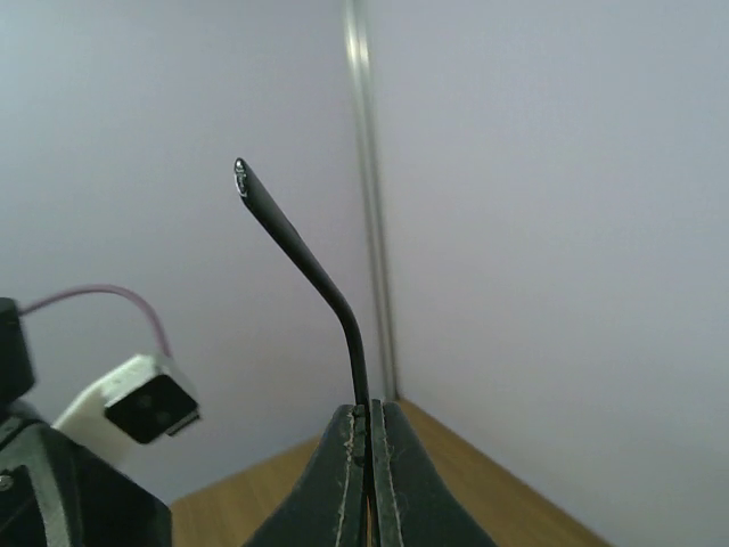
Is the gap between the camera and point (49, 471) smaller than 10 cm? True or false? false
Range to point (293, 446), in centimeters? 85 cm
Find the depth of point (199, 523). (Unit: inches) 27 in
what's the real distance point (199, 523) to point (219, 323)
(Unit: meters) 0.31 m
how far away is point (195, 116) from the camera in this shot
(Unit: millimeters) 663 mm
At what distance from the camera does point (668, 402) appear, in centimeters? 46 cm
